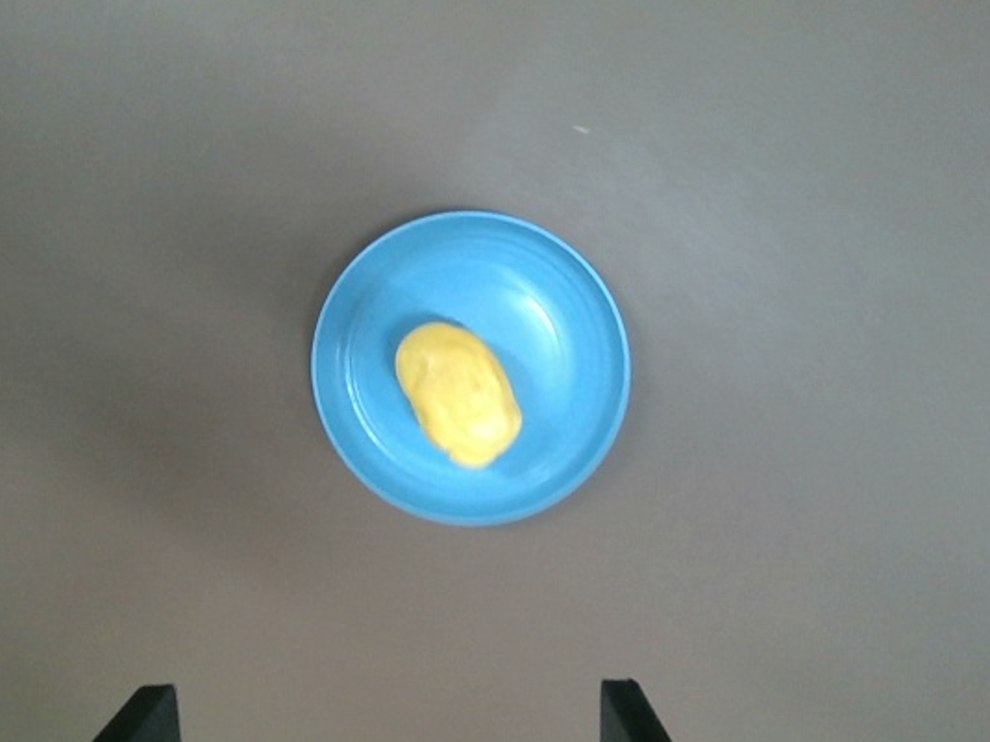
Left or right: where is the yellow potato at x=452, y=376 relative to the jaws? right
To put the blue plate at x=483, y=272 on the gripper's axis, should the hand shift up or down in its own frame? up
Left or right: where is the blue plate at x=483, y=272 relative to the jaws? right
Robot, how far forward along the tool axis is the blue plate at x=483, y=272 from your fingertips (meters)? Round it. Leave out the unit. 0.29
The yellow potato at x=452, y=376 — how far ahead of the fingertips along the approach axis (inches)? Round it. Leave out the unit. 10
